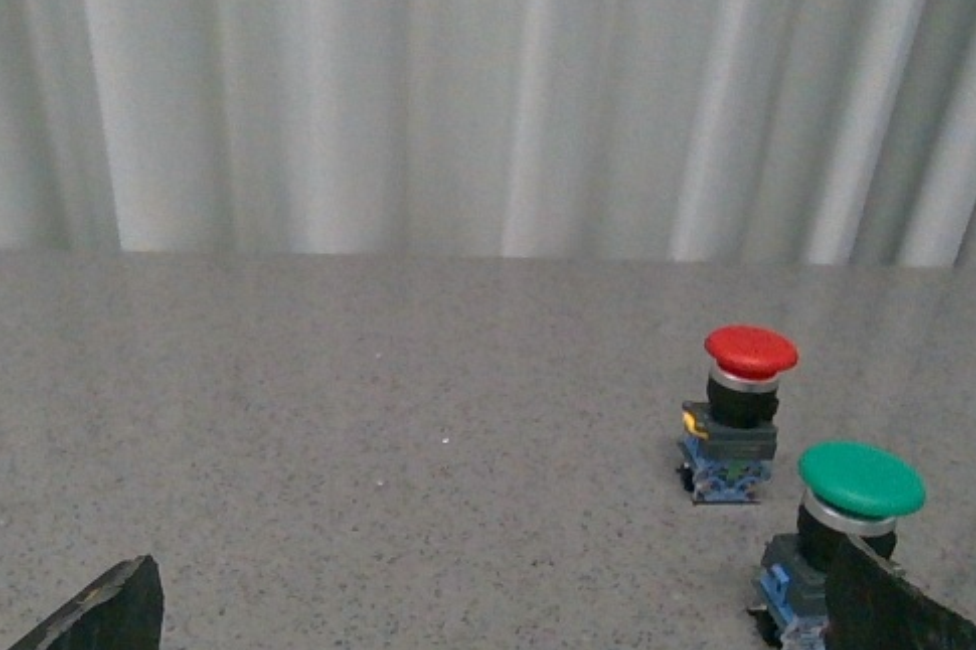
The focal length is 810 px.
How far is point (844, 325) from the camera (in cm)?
56.3
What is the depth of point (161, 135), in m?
0.637
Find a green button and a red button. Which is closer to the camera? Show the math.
Green button: at (860, 479), depth ≈ 26.3 cm
Red button: at (749, 353), depth ≈ 33.9 cm
Comparison: 26.3 < 33.9
Closer: green button
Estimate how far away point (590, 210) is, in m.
0.664
